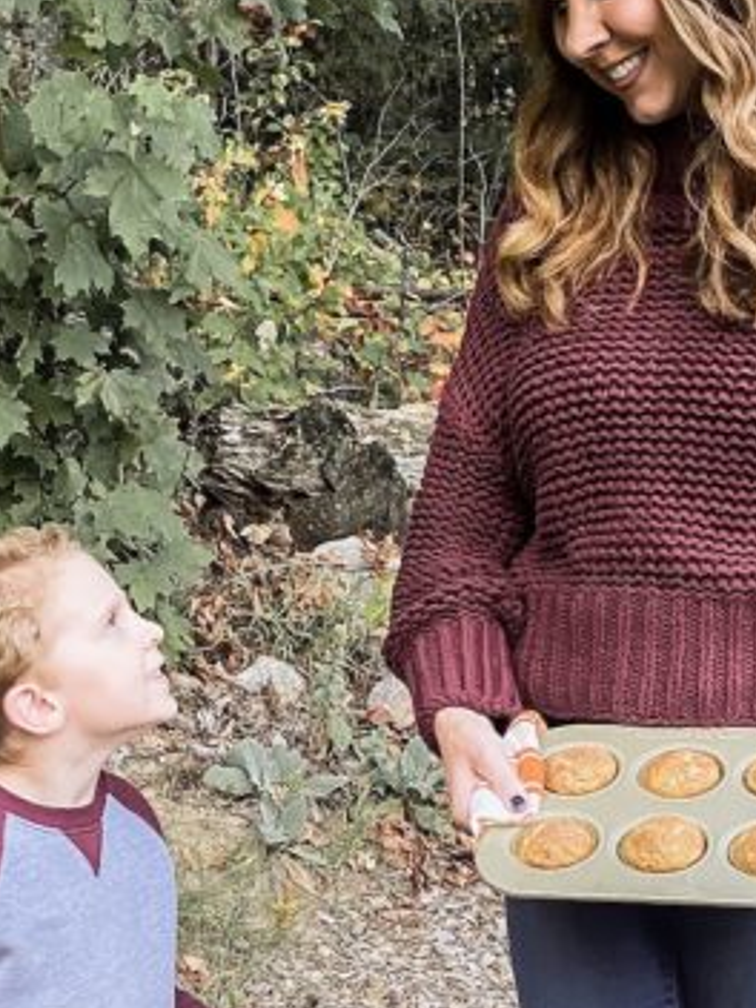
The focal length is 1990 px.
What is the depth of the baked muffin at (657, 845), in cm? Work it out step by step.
Edge pixels: (616, 845), (709, 845)
Physical size ≈ 8.0 cm
Size in the image = 709 − 616 = 93 px
Distance = focal length × physical size ÷ size in the image = 1990 × 8.0 ÷ 93 = 171.2 cm
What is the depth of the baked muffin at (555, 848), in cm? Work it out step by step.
Edge pixels: (511, 841), (599, 844)
Physical size ≈ 7.8 cm
Size in the image = √((599 − 511)² + (844 − 841)²) = 88 px
Distance = focal length × physical size ÷ size in the image = 1990 × 7.8 ÷ 88 = 176.4 cm
